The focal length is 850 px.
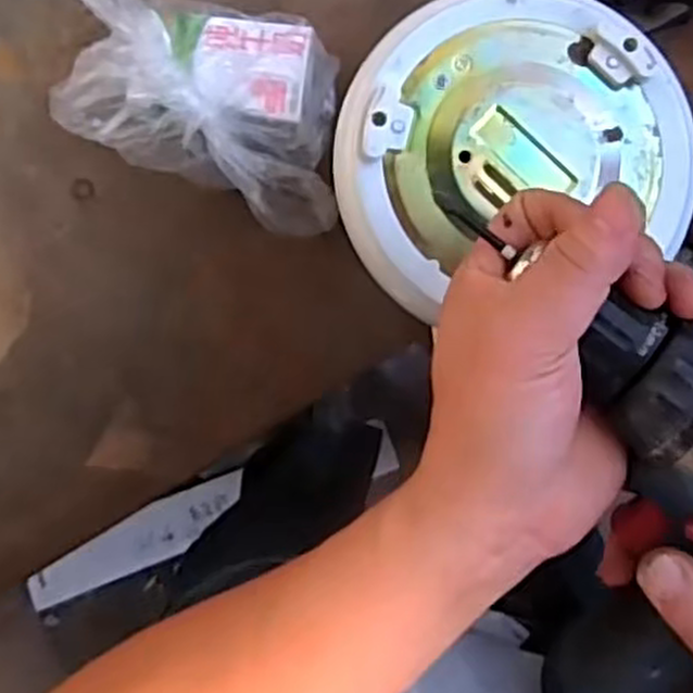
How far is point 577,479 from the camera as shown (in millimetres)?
298

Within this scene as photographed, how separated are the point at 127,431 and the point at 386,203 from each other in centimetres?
26.4

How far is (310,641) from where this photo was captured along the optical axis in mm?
318

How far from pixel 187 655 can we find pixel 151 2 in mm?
364

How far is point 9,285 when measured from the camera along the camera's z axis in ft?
1.888

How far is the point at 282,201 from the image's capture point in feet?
1.739

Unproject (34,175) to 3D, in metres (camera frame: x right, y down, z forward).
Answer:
(-0.202, -0.114, 0.565)

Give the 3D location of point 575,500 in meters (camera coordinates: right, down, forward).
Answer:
(0.078, 0.049, 0.299)

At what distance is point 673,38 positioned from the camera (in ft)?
1.781

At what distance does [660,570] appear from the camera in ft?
0.991

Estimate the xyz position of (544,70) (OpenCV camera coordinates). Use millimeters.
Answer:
(98, -136, 398)

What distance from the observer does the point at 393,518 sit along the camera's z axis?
30.6 cm

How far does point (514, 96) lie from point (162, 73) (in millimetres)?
211

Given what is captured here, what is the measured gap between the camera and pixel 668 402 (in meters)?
0.275

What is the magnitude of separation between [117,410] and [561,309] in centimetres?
38.4

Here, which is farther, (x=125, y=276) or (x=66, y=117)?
(x=125, y=276)

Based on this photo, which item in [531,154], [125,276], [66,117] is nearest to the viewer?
[531,154]

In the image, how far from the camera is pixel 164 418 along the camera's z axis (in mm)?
585

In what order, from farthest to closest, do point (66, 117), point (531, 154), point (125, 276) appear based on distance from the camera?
1. point (125, 276)
2. point (66, 117)
3. point (531, 154)

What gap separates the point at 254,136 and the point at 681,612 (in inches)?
13.21

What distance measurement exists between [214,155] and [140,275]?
0.352 feet

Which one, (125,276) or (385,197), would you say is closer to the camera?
(385,197)
